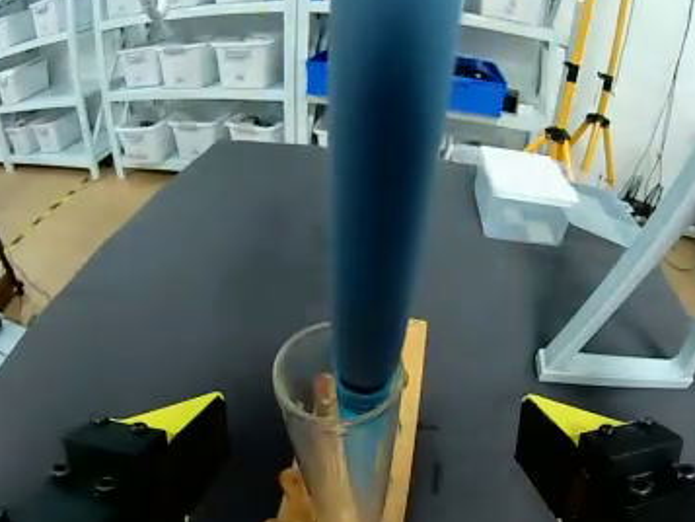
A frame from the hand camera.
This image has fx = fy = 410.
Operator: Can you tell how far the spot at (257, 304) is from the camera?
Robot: 366 mm
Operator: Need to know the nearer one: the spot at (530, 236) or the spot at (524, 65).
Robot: the spot at (530, 236)
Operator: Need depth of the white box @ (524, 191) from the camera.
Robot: 419 mm
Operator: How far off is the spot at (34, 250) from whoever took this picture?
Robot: 1655 mm
